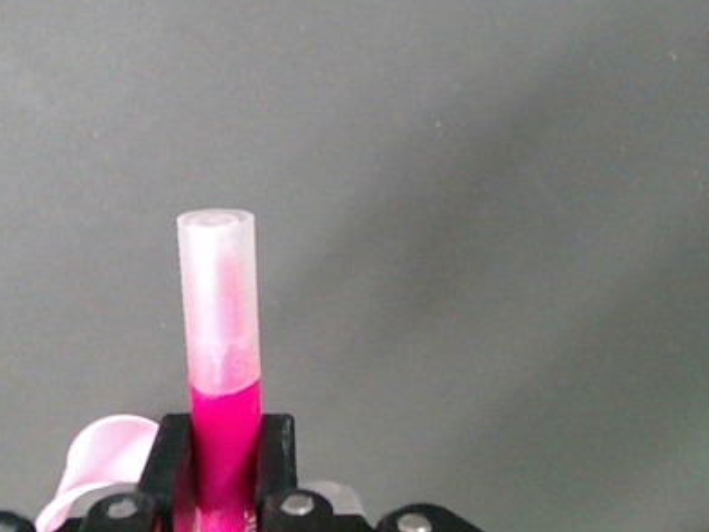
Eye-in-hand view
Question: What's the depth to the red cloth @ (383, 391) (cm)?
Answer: red cloth not found

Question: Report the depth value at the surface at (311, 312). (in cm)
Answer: 49.9

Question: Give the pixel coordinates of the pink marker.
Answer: (221, 341)

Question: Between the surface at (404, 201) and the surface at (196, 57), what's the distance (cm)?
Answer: 17.3

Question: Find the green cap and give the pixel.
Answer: no green cap in view

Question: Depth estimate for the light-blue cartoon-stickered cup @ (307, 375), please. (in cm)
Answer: not visible

